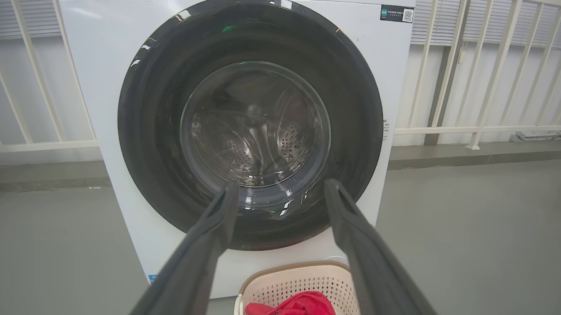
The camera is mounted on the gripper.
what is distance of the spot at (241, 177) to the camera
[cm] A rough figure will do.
It's 50 cm away.
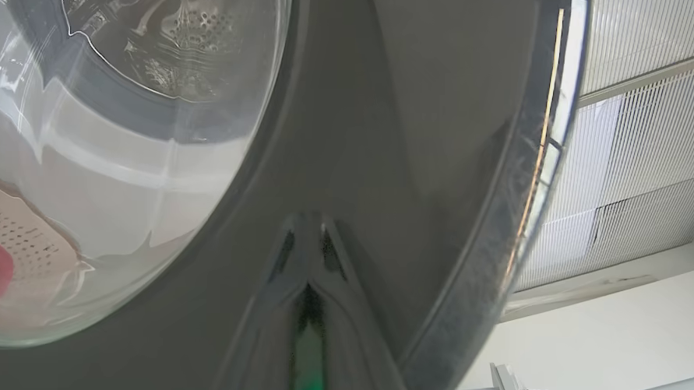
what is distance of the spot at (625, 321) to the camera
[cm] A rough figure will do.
It's 222 cm away.
